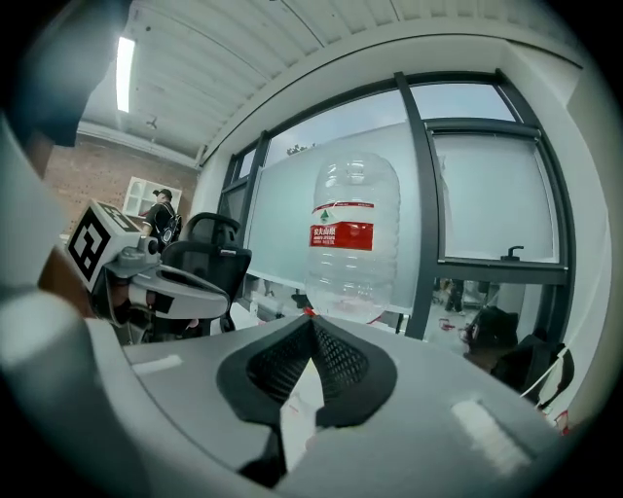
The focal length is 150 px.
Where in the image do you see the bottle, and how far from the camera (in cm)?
(351,237), 28.1 cm

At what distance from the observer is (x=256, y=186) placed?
154.7 centimetres

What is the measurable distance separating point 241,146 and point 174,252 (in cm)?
224.6

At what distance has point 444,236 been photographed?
1.830 feet

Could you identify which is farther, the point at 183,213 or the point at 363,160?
the point at 183,213

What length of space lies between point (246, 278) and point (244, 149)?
1.958 m

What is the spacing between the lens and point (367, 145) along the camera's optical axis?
0.845 meters

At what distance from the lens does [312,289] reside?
33.9 cm

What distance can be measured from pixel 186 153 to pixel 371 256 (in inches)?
149.23

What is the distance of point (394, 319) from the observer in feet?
2.197

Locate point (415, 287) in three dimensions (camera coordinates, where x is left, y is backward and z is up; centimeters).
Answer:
(-52.0, -62.1, -19.7)

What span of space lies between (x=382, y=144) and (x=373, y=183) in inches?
31.38

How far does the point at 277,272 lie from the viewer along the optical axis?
121.7cm

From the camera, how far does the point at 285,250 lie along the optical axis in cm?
118.7

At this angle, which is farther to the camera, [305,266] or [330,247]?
[305,266]

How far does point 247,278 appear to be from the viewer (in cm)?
154.2

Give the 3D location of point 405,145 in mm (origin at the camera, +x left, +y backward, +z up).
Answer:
(-584, -696, 622)

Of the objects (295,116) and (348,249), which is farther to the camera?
(295,116)
